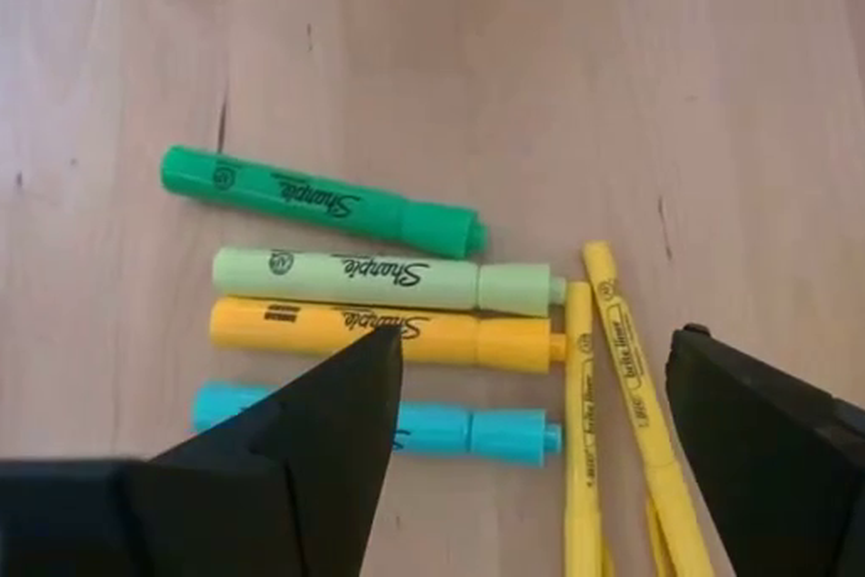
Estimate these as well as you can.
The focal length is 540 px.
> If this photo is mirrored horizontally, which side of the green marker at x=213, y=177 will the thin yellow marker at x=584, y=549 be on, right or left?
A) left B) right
A) left
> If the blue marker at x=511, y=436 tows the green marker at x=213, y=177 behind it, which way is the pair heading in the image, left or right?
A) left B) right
B) right
